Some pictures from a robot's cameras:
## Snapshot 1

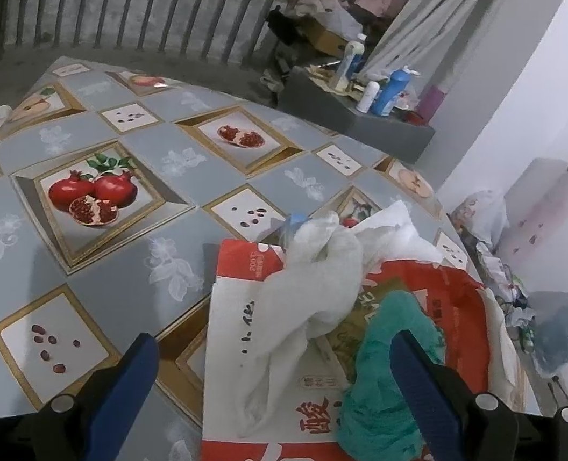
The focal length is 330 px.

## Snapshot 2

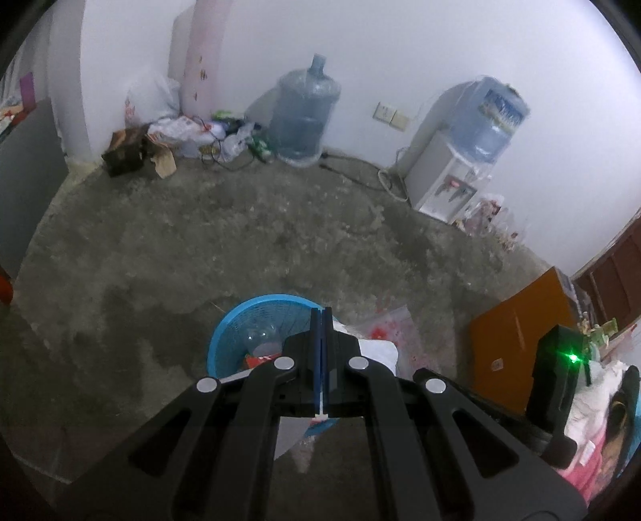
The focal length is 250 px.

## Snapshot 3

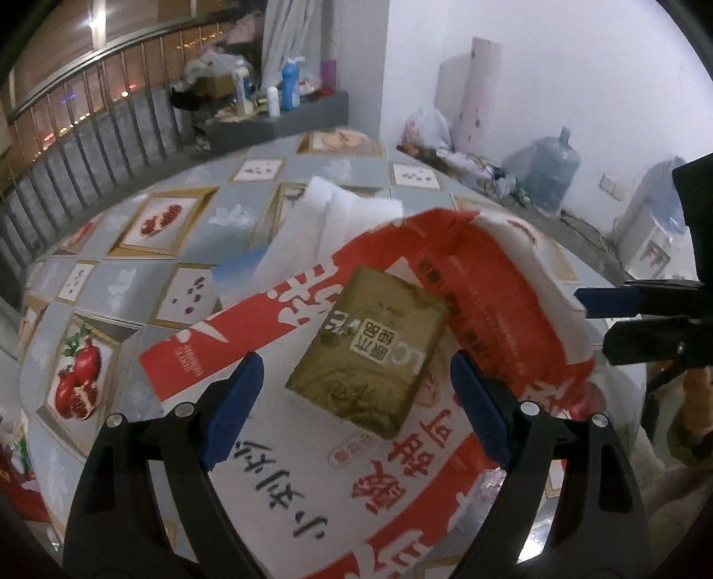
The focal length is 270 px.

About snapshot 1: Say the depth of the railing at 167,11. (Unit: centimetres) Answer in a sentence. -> Looking through the camera, the railing at 167,11 is about 169.1 centimetres away.
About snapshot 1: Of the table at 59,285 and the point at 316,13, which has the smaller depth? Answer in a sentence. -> Comparing the table at 59,285 and the point at 316,13, the smaller distance from the camera belongs to the table at 59,285.
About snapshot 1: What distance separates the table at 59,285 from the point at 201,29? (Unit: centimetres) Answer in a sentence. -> A straight line from the table at 59,285 to the point at 201,29 would be 220.9 centimetres long.
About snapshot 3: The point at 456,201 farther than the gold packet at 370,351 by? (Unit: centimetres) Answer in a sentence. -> The point at 456,201 is farther from the camera than the gold packet at 370,351 by 18.4 centimetres.
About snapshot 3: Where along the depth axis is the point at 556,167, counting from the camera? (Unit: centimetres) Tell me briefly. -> The depth of the point at 556,167 is 100.9 centimetres.
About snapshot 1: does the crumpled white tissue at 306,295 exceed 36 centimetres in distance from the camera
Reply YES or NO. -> NO.
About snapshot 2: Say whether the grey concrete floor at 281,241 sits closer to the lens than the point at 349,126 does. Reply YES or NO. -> YES.
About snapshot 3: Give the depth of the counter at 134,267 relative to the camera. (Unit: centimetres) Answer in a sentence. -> The camera is separated from the counter at 134,267 by 21.5 centimetres.
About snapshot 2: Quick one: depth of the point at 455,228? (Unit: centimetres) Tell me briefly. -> The scene depth at the point at 455,228 is 117.4 centimetres.
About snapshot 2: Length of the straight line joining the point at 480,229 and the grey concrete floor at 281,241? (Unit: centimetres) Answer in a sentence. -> The vector from the point at 480,229 to the grey concrete floor at 281,241 has a length of 111.4 centimetres.
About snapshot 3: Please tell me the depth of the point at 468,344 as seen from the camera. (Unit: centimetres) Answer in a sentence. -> From the lens, the point at 468,344 is about 12.9 centimetres away.
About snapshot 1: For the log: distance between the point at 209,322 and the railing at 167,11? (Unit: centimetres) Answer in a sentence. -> Measured in 3D, the distance from the point at 209,322 to the railing at 167,11 is 221.6 centimetres.
